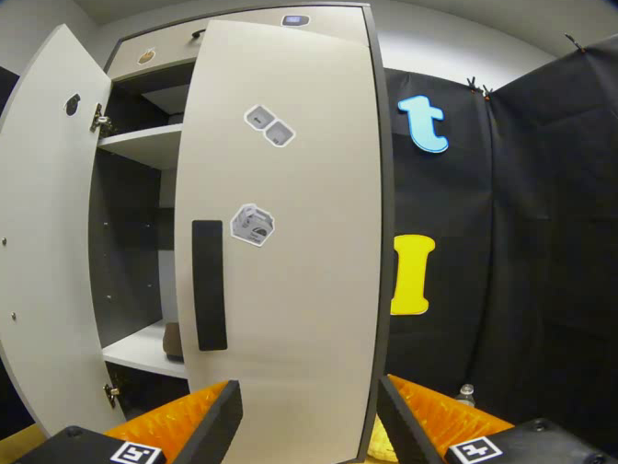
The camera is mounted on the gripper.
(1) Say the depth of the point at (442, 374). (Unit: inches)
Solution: The camera is 36.5 in from the point at (442, 374).
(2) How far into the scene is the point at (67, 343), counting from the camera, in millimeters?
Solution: It's about 331 mm away.
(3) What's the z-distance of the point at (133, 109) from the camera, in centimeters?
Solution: Looks like 53.5 cm.
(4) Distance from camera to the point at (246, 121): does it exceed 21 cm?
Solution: yes
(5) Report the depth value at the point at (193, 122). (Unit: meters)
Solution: About 0.316 m from the camera.
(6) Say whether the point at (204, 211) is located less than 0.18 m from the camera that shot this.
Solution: no
